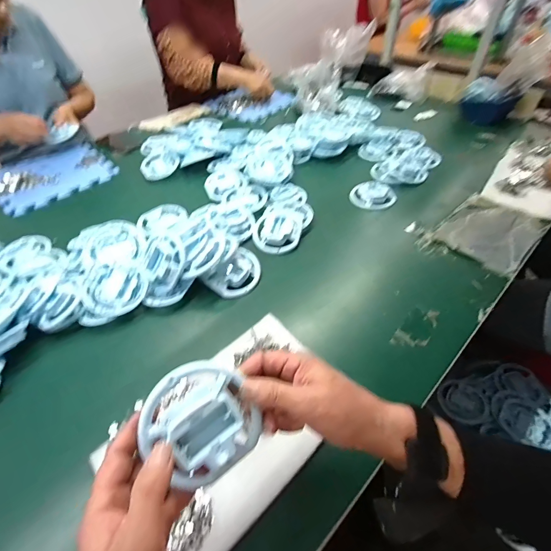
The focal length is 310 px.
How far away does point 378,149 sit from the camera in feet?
3.045

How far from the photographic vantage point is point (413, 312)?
1.710ft

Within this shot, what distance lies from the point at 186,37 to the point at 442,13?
1.295 metres

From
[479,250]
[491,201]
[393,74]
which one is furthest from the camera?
[393,74]

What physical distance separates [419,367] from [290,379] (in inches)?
10.64

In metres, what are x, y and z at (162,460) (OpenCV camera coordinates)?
(-0.083, 0.136, 0.220)

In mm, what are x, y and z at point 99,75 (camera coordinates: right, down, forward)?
(-727, -823, 1284)

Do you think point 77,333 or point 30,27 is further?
point 30,27

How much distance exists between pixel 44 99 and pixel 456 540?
1543 millimetres

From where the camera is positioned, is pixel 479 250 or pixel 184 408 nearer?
pixel 184 408

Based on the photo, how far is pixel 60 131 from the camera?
0.952 meters

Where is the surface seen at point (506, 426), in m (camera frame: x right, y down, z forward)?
(0.512, 0.335, 0.691)

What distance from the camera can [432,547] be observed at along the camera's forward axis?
49.3cm

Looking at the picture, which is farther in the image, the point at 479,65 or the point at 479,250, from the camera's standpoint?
the point at 479,65

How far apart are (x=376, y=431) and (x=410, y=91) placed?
4.497 ft

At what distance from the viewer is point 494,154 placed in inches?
37.71

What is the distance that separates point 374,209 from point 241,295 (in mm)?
403

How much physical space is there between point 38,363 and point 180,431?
0.383 metres

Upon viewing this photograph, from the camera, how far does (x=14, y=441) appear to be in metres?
0.416

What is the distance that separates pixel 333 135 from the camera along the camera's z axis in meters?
0.924

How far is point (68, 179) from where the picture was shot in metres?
0.873

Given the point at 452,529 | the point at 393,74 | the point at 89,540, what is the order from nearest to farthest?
the point at 89,540 < the point at 452,529 < the point at 393,74

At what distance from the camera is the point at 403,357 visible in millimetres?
475
